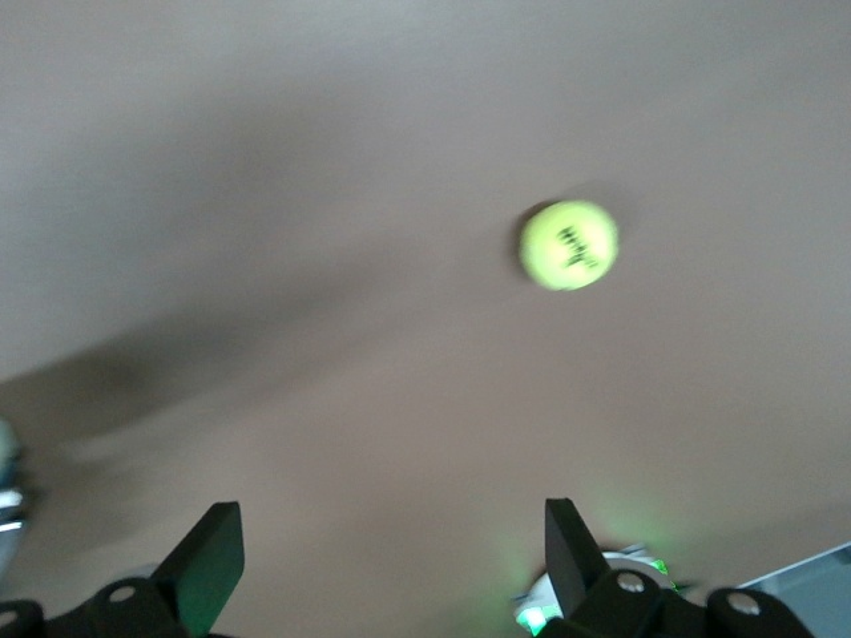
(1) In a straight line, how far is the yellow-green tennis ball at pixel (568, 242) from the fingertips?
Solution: Around 26.9 cm to the yellow-green tennis ball at pixel (568, 242).
